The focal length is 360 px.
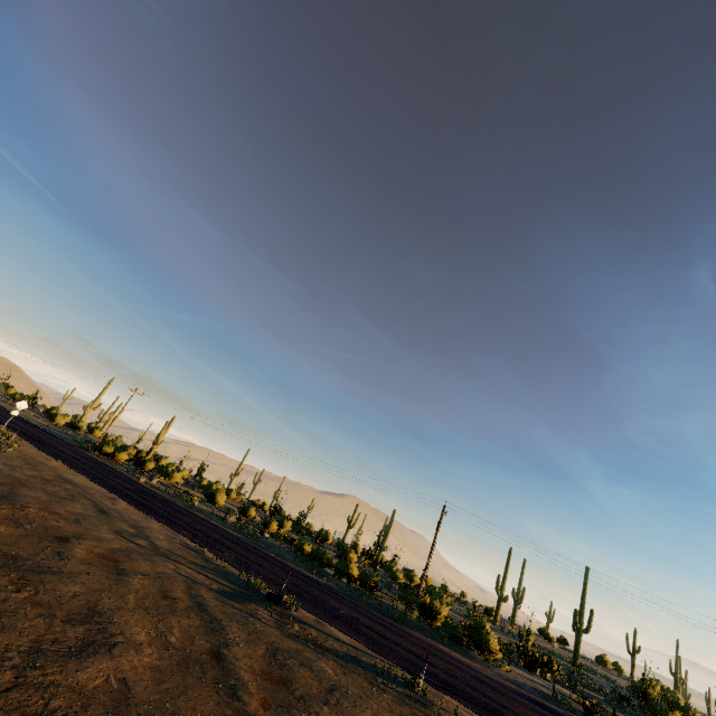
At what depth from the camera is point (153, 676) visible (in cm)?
725

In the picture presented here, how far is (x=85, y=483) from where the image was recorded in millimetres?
21625

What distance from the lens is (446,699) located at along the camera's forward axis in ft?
41.7

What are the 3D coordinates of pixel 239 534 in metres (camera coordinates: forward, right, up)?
(29.06, -9.58, -14.30)

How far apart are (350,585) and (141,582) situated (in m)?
18.0

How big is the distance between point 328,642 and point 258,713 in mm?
6399

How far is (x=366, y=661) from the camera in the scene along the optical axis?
12.9 metres

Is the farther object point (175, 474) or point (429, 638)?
point (175, 474)

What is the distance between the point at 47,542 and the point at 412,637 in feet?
59.7

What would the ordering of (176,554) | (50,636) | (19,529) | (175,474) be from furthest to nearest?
1. (175,474)
2. (176,554)
3. (19,529)
4. (50,636)

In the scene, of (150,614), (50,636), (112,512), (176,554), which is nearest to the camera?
(50,636)

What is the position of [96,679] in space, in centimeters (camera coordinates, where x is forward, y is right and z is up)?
(645, -471, -580)

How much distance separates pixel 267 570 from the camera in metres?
20.2

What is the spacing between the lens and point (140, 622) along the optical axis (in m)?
8.97

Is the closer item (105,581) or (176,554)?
(105,581)

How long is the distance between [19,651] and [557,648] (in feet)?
256

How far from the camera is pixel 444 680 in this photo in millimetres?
14539

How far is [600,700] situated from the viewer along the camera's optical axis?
88.4 feet

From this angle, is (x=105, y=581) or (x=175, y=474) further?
(x=175, y=474)

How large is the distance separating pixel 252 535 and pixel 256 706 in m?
24.1

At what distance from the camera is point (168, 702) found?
6715 mm

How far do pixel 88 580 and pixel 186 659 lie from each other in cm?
399

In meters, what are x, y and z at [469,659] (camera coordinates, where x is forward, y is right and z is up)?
(21.12, 6.57, -17.79)
